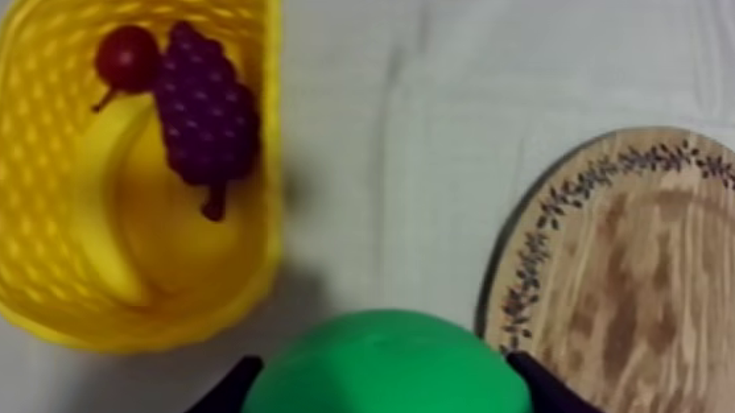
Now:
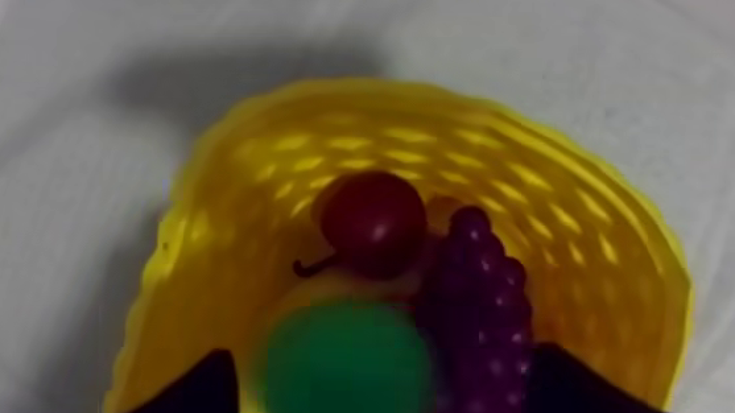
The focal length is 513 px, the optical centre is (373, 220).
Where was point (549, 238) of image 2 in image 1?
[231, 13]
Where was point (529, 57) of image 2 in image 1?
out of view
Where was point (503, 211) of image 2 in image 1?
[205, 19]
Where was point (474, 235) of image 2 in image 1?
[183, 34]
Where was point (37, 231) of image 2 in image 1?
out of view
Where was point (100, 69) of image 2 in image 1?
out of view
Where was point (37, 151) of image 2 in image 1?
out of view
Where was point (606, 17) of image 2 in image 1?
out of view
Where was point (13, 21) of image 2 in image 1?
out of view
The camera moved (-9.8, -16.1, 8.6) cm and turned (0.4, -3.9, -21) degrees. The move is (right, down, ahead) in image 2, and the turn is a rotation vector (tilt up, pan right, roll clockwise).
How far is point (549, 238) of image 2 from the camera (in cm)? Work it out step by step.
Same point in image 1: (231, 13)
Lens distortion: too large to triangulate
Depth by eye ≈ 22.2 cm
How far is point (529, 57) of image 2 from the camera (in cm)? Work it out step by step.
Same point in image 1: out of view, so can't triangulate
Depth by eye ≈ 28.5 cm
